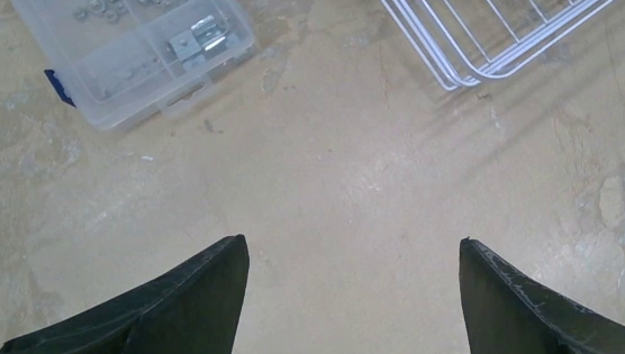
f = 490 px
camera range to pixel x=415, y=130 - 39.7 centimeters
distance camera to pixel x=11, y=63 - 41.1 centimeters
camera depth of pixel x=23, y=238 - 39.9 centimeters
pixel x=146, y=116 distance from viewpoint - 37.8 centimeters
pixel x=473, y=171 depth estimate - 39.3 centimeters
